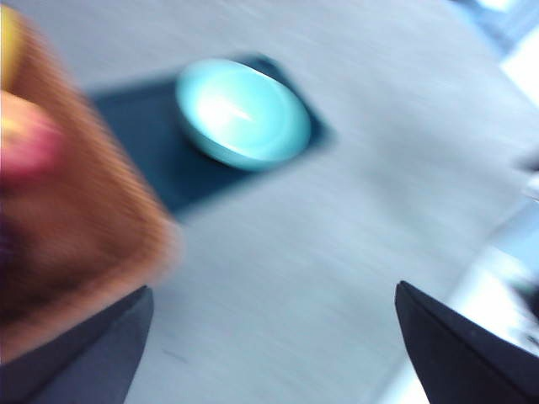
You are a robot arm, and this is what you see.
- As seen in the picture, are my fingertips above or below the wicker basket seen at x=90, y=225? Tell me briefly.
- The fingertips appear below the wicker basket seen at x=90, y=225 in the picture.
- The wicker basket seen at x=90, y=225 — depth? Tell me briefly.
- Around 12.6 inches.
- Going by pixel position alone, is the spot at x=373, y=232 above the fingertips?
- Yes.
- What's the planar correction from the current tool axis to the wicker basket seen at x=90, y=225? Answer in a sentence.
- It's 6.1 inches to the left and 2.3 inches down.
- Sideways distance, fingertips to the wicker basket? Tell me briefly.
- 6.1 inches to the left, roughly.
